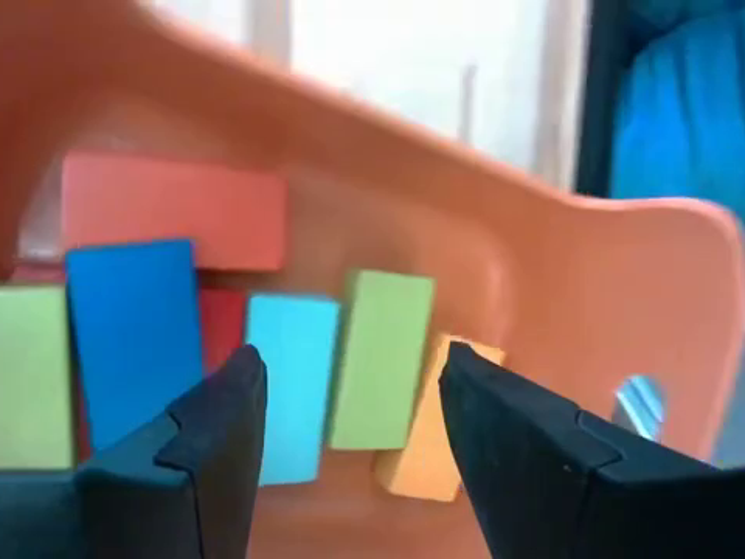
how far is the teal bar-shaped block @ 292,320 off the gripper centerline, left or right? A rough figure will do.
left by 14 mm

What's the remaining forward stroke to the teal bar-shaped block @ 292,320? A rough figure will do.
36 mm

